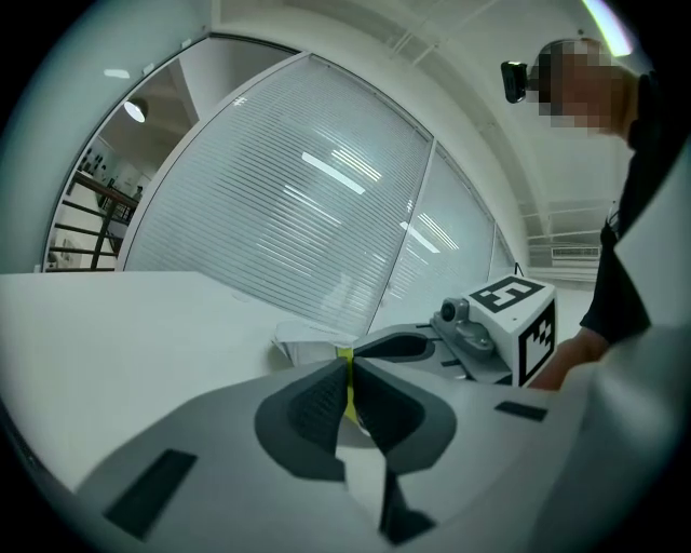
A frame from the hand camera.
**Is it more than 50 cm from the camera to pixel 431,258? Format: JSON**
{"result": true}

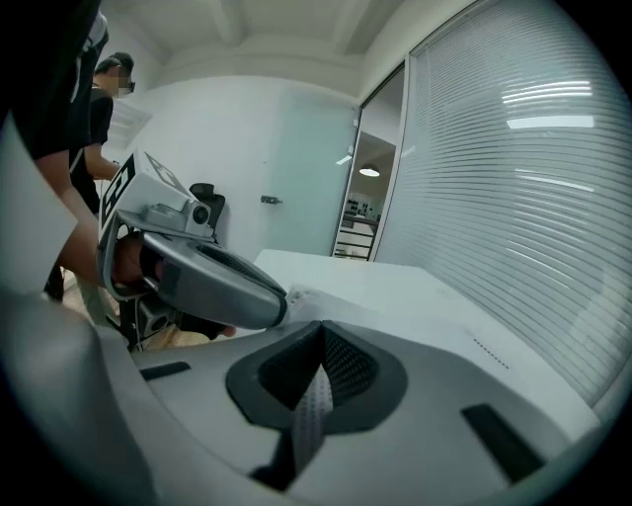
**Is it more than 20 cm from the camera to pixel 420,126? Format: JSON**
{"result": true}

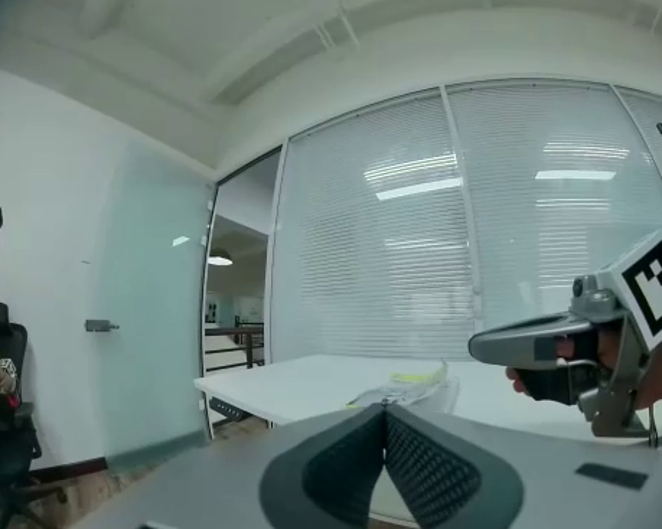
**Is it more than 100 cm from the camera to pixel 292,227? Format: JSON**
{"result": true}

